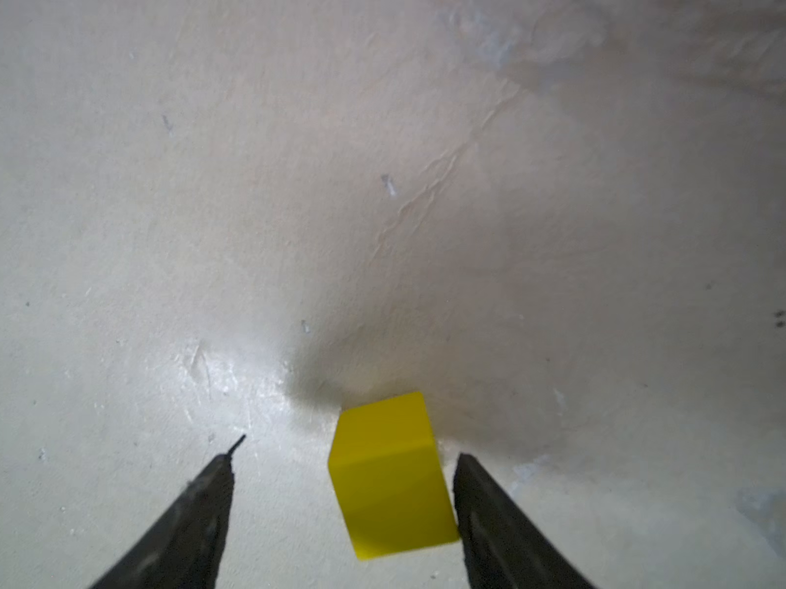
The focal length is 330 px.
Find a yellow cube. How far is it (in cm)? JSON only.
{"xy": [386, 475], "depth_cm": 8.8}
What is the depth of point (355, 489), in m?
0.090
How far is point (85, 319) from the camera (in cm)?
12.9
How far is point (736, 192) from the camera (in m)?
0.096
